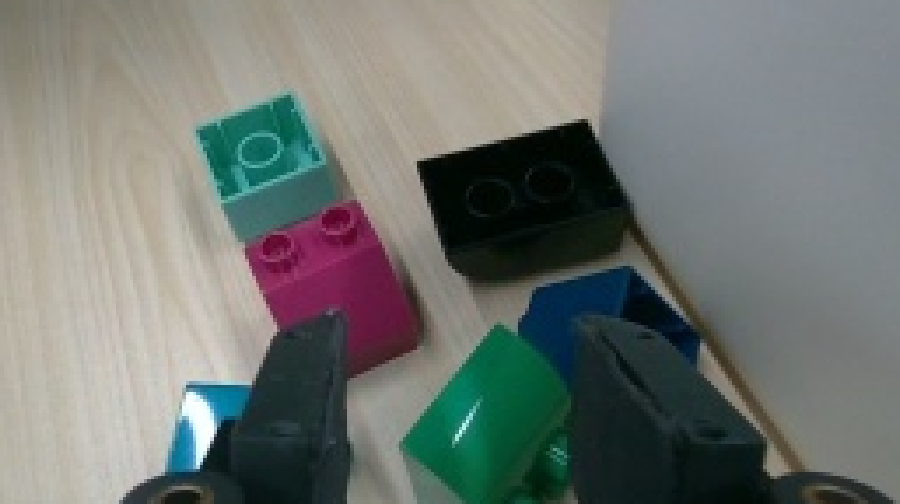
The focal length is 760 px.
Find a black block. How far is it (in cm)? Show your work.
Position in the image: (523, 201)
Opposite edges: (439, 227), (619, 182)
Apparent span = √((619 - 439)² + (227 - 182)²) = 186 px
Physical span ≈ 4.7 cm
Distance = focal length × physical span / apparent span = 760 × 4.7 / 186 = 19.2 cm
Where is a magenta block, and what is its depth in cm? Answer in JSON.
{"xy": [334, 278], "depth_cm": 18.5}
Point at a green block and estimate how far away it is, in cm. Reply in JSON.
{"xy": [488, 439], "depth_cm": 14.3}
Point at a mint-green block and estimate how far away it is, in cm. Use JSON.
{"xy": [267, 162], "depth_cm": 21.3}
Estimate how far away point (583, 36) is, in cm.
25.2
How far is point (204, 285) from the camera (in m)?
0.221
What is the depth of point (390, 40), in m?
0.263
